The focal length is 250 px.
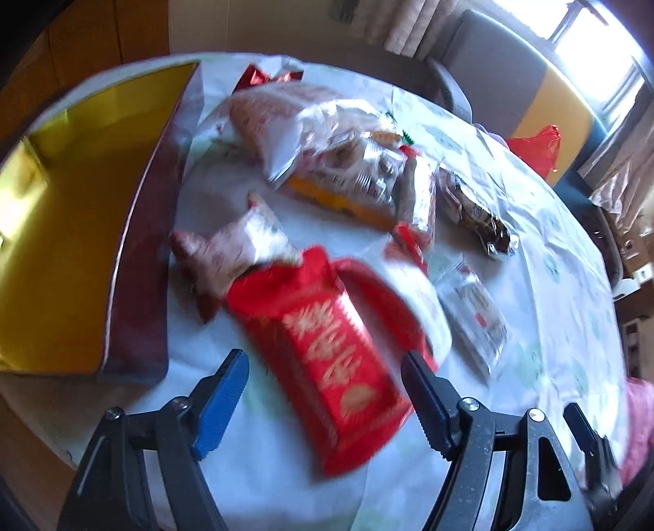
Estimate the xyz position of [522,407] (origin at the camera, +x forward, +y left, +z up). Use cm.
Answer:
(15.4, -18.0, -11.2)

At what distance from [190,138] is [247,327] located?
0.535 ft

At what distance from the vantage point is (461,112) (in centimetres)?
43.5

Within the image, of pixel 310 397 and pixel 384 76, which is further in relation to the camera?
pixel 384 76

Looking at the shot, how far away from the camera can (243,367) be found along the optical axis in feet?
0.342

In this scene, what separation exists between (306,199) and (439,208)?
0.130m

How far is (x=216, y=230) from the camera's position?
0.156 m

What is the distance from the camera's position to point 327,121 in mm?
143

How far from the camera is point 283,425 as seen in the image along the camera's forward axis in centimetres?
12.1

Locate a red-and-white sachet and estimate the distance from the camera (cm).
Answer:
(413, 294), 14.6 cm

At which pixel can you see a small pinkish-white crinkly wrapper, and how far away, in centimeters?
(233, 248), 12.3 centimeters

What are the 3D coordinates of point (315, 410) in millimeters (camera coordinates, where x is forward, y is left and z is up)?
(114, 5, -63)

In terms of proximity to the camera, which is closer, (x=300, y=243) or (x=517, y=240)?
(x=300, y=243)

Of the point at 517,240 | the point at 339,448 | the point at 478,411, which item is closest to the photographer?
the point at 478,411

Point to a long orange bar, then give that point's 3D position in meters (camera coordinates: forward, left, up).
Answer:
(339, 200), at (0.172, -0.010, 0.060)

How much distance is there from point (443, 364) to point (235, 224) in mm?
161

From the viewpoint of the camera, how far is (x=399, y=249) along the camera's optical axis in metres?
0.163

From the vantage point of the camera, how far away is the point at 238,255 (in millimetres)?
123

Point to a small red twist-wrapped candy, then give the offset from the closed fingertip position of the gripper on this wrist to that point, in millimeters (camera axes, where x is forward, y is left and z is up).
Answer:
(261,77), offset (74, 71, 268)

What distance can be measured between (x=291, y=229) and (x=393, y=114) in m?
0.242

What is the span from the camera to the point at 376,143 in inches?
7.18
